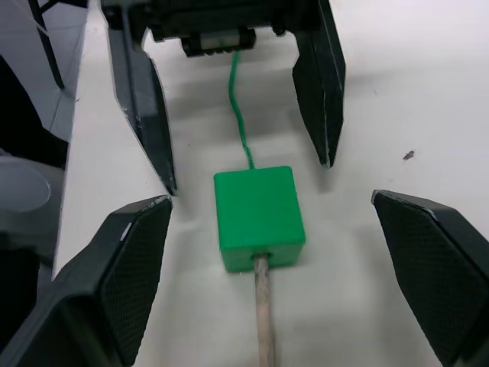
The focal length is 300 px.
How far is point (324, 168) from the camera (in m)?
0.143
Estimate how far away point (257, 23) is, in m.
0.130
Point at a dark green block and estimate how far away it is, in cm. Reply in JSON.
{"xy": [258, 212], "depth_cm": 10.3}
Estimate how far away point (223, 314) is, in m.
0.109
